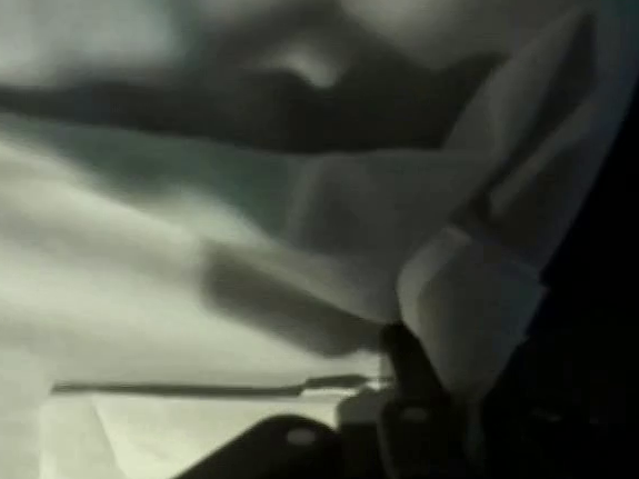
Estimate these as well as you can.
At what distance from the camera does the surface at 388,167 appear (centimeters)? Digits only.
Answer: 14.8
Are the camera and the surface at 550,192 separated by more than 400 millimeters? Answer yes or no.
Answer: No.
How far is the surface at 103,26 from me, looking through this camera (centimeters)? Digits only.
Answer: 13.4
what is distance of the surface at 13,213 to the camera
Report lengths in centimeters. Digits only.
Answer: 15.1
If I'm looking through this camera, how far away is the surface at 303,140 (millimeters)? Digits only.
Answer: 150
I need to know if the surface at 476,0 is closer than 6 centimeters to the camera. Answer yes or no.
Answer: No.
